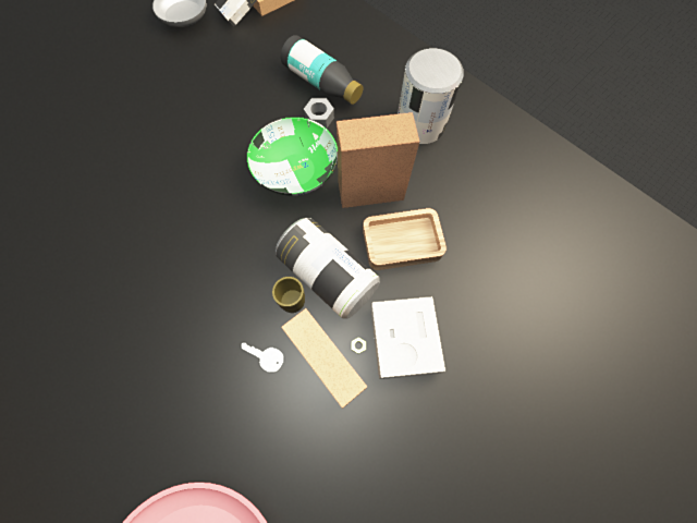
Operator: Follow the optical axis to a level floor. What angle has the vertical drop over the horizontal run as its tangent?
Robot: 69°.
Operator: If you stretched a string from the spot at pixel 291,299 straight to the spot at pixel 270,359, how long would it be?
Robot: 7.8 cm.
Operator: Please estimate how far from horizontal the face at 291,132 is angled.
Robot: 49°.
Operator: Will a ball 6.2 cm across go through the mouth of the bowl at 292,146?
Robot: Yes.
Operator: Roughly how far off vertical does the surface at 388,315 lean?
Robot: 90°.
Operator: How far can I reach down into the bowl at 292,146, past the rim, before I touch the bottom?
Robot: 3.7 cm.
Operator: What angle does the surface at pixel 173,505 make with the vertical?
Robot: 64°.
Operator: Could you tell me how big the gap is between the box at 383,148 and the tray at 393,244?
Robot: 2.8 cm.
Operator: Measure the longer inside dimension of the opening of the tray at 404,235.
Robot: 8.7 cm.
